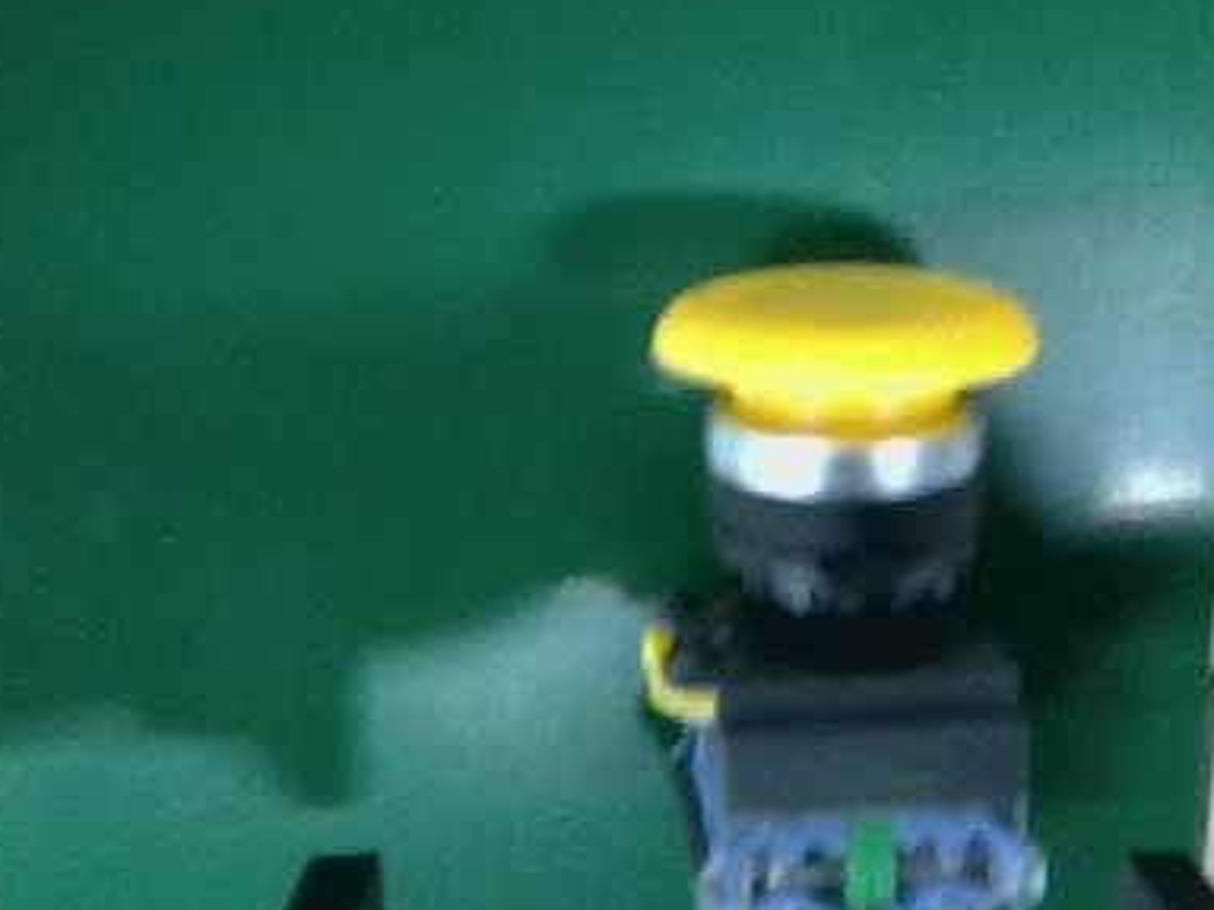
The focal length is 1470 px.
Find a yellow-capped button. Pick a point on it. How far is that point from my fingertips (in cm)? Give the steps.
Where the fingertips would meet: at (759, 897), depth: about 16.0 cm
Yellow-capped button: at (844, 350), depth: about 14.9 cm
Ahead = object depth - fingertip depth = 14.9 - 16.0 = -1.1 cm
Right of the fingertips: about 0.8 cm
Down from the fingertips: about -6.0 cm
Total distance = sqrt(ahead^2 + right^2 + down^2) = sqrt((-1.1)^2 + 0.8^2 + (-6.0)^2) = 6.2 cm
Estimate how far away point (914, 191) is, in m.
0.17
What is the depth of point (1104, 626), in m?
0.18
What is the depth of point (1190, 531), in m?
0.18
